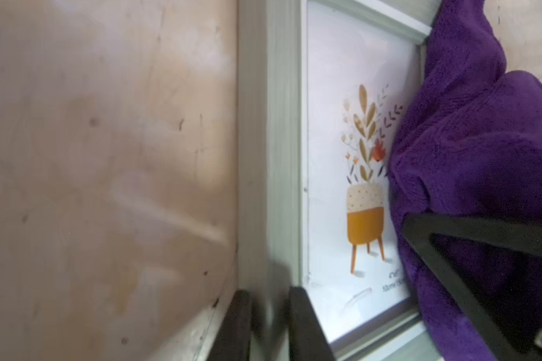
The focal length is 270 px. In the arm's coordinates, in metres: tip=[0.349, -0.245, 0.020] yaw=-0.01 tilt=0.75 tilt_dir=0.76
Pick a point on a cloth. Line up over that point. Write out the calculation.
Cloth: at (483, 162)
Spot straight below the gripper: (265, 302)
Error right in the image ≈ 0.087 m
Error up in the image ≈ 0.045 m
Image right, in the arm's axes = (cos(yaw), sin(yaw)) = (cos(-0.01), sin(-0.01)) = (1.000, -0.010)
Image up, in the arm's axes = (-sin(yaw), cos(yaw)) = (0.010, 1.000)
Move = error right × image right + error up × image up = 0.087 × (1.000, -0.010) + 0.045 × (0.010, 1.000) = (0.087, 0.044) m
New position = tip + move = (0.349, -0.245) + (0.087, 0.044) = (0.436, -0.201) m
Distance to move = √(0.087² + 0.044²) = 0.097 m
Lined up already (within 0.02 m)? 0.097 ≥ 0.02, so no
